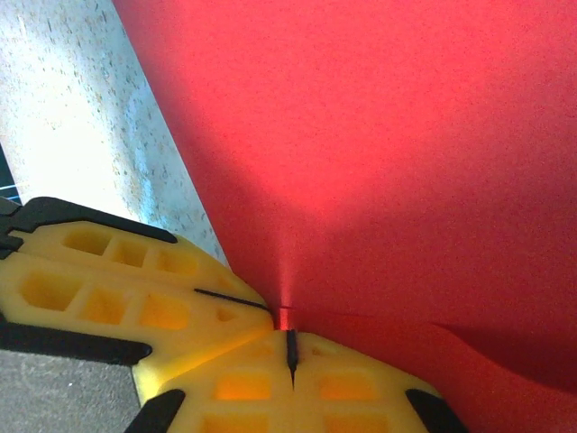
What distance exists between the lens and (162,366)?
0.068 metres

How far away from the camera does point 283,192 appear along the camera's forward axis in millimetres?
79

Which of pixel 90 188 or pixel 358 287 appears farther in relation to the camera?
pixel 90 188

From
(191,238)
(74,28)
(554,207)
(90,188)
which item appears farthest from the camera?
(90,188)

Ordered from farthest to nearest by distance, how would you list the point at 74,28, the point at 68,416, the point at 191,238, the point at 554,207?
the point at 74,28 → the point at 191,238 → the point at 68,416 → the point at 554,207

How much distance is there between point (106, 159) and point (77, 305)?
112mm

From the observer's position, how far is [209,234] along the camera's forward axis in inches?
4.42

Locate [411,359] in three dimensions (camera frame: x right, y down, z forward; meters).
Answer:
(0.023, 0.027, 0.067)

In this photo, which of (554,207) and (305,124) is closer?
(554,207)

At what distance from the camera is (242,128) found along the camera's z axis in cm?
8.2

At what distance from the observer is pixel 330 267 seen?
75 mm

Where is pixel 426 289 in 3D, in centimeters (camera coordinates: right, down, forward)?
(2.3, 1.2, 6.0)

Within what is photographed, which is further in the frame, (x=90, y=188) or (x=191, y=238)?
(x=90, y=188)

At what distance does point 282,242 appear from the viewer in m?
0.084

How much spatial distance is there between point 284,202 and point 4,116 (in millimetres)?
433

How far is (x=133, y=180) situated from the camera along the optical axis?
0.147 meters

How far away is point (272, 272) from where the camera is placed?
9.1 centimetres

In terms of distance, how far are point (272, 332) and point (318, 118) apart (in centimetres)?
5.4

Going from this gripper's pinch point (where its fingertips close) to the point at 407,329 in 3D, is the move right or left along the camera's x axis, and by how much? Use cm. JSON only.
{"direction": "right", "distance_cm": 2.0}

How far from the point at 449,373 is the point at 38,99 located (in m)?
0.280

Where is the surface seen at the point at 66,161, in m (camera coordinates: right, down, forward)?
(-0.144, -0.038, 0.225)

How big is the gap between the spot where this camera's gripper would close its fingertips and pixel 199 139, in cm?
6.3

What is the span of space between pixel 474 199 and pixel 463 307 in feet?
0.059

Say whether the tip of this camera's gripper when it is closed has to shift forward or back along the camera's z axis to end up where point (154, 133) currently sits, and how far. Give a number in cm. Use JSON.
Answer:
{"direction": "forward", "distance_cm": 2.6}

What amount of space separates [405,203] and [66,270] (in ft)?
0.240

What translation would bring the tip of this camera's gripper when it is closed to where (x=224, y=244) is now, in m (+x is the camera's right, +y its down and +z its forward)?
(-0.021, -0.028, 0.012)

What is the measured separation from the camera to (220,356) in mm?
75
